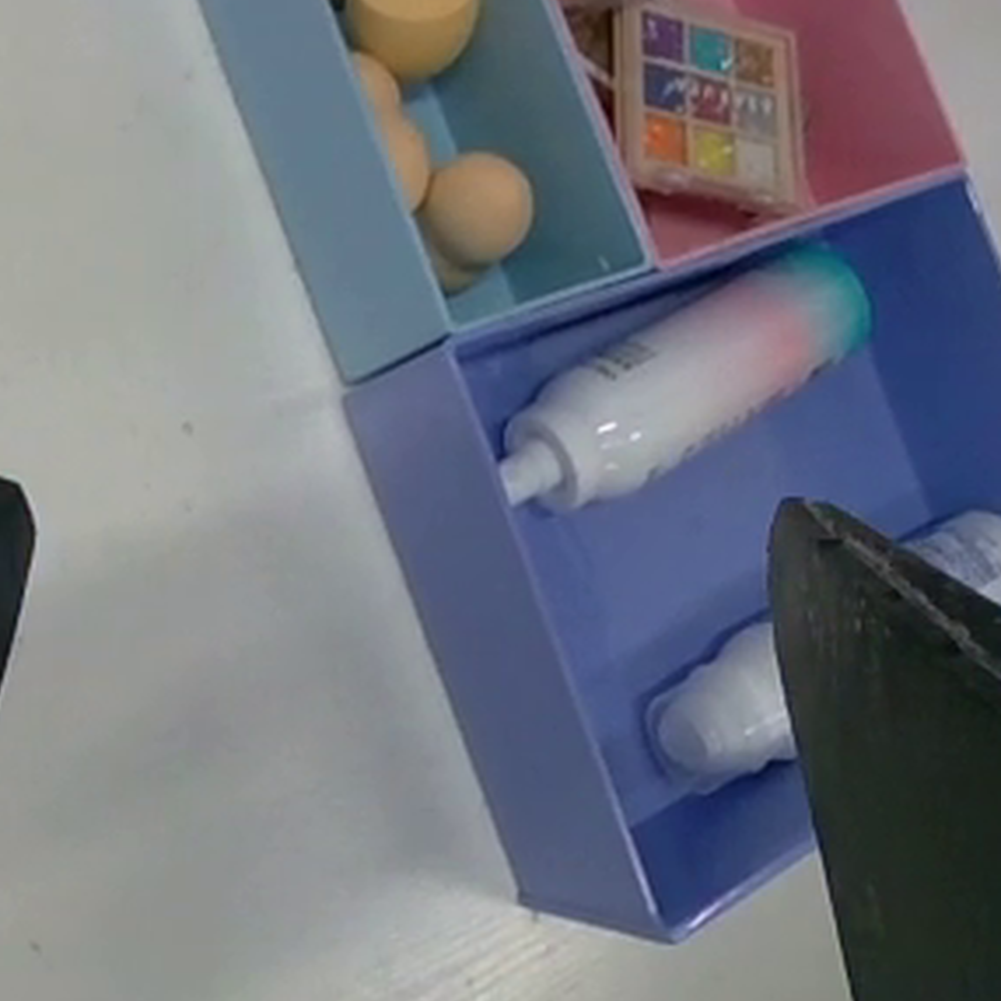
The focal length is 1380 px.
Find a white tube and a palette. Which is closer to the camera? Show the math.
White tube: at (621, 418), depth ≈ 41.6 cm
Palette: at (705, 78), depth ≈ 47.5 cm
Compare the depths: 41.6 < 47.5
Closer: white tube
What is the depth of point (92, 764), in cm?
36.3
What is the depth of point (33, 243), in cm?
38.8
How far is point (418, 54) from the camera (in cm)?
41.2
